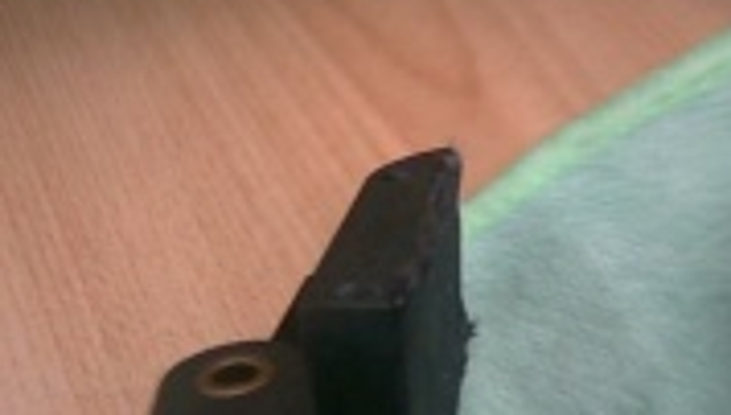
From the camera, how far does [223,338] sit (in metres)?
0.126

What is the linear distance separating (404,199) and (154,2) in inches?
3.62

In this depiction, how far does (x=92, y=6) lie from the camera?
0.166m

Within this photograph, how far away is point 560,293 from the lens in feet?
0.380

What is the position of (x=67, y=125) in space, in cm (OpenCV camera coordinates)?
(-4.5, -1.3, 15.2)

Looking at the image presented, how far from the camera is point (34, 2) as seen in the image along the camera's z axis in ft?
0.558

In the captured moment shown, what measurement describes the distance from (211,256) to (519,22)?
5.9cm

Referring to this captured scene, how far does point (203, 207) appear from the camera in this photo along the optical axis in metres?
0.138

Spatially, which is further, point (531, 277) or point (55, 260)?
point (55, 260)

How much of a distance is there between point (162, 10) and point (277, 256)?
56 mm

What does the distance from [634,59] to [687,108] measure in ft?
0.041

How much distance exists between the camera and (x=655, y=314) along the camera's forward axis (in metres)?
0.111

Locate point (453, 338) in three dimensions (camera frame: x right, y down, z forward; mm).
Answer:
(9, 13, 90)

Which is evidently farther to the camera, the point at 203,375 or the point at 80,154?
the point at 80,154

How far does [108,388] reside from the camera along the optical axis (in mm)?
126

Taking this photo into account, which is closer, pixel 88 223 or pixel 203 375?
pixel 203 375

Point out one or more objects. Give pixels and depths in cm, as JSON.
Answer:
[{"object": "hem", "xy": [675, 84], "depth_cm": 12.8}]

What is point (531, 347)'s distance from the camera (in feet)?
0.371
